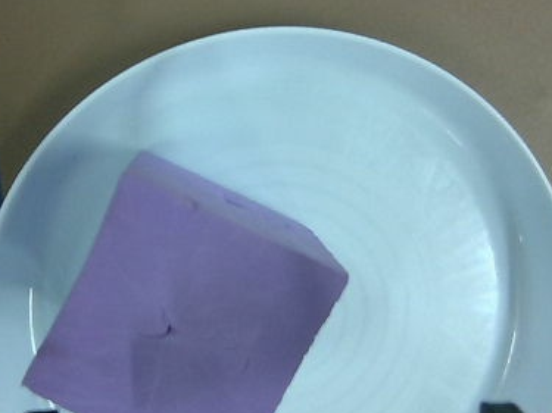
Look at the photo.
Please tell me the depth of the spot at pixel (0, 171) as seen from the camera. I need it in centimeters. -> approximately 24.6 centimeters
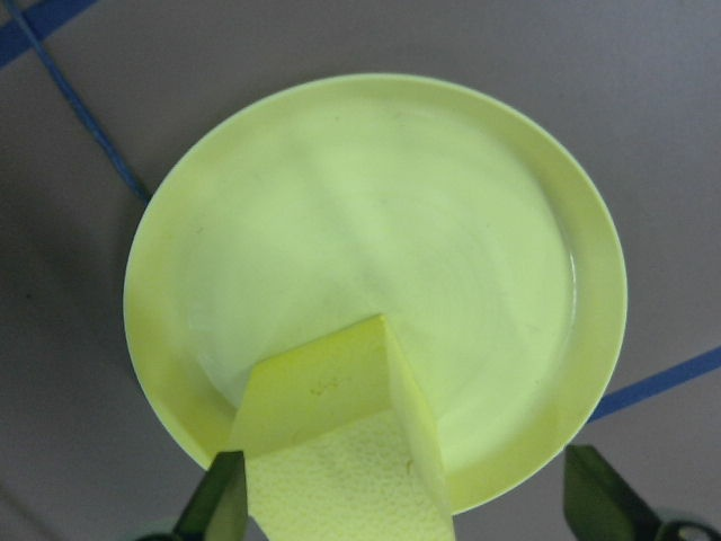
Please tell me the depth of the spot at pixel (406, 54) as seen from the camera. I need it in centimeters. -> approximately 19.7 centimeters
